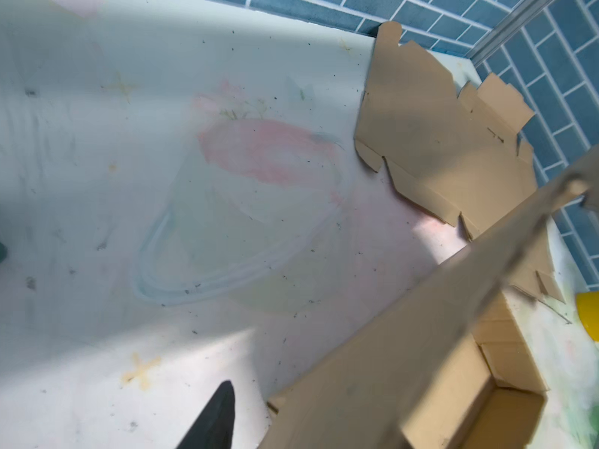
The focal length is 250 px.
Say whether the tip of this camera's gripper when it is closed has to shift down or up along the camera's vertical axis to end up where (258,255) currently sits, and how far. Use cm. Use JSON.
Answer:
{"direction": "up", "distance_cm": 3.0}

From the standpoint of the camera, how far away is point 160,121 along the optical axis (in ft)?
0.755

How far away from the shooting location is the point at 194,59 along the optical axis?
0.272m

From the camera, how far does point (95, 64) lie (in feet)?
0.723

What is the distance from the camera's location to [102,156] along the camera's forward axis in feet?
0.646

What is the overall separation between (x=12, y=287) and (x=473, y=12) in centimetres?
83.9

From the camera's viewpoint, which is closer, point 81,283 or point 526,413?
point 81,283

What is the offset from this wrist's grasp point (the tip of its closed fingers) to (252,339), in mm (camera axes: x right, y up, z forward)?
(-35, -32, 111)

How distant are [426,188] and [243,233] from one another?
0.294 meters

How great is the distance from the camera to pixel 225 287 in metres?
0.205

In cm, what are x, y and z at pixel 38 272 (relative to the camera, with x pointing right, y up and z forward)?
(-16.9, -2.9, 15.4)

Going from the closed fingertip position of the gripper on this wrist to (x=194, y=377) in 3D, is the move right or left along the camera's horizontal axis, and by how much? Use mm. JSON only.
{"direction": "left", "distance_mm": 72}

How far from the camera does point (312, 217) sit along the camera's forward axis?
27.4 cm

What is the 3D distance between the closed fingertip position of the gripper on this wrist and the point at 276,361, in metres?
0.125

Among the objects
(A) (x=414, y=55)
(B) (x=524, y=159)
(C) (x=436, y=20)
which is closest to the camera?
(A) (x=414, y=55)

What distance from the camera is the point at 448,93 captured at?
54.0 centimetres

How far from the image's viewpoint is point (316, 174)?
11.74 inches

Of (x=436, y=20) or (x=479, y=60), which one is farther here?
(x=479, y=60)

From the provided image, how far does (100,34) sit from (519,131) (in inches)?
32.10

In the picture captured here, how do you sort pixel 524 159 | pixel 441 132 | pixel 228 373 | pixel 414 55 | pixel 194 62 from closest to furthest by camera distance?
pixel 228 373 < pixel 194 62 < pixel 441 132 < pixel 414 55 < pixel 524 159

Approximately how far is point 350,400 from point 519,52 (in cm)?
88.7

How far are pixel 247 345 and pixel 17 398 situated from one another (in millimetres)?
137

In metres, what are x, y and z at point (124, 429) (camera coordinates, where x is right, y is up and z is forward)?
(-0.111, -0.121, 0.145)

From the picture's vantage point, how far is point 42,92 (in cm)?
19.3

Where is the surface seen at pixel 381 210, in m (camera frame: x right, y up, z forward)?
(0.105, 0.014, 0.330)

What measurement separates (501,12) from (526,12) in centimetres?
6.0

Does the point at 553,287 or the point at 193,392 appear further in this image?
the point at 553,287
